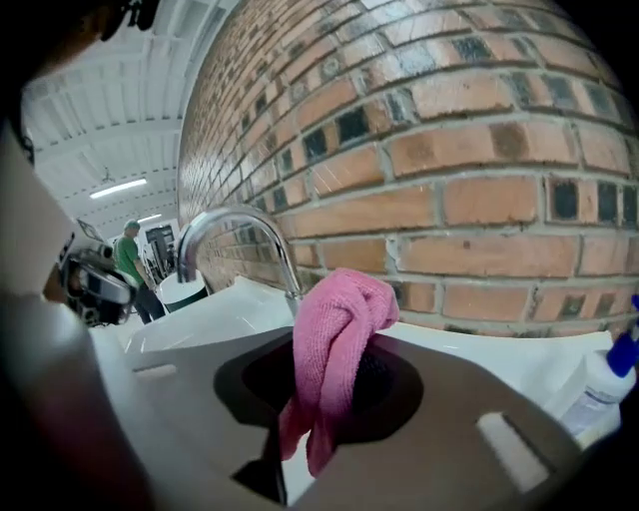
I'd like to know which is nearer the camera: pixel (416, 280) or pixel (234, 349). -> pixel (234, 349)
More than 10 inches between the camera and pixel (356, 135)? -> No
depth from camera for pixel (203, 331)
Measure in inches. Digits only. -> 13.7
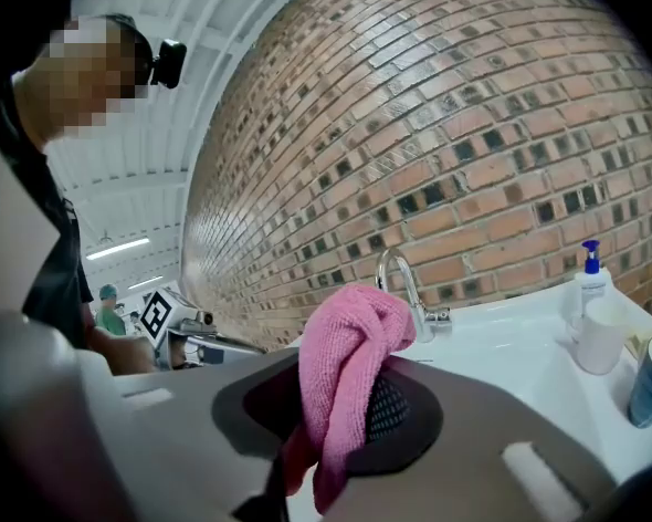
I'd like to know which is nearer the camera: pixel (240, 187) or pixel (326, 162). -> pixel (326, 162)
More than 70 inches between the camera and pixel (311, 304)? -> No
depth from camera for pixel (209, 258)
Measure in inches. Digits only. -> 60.7
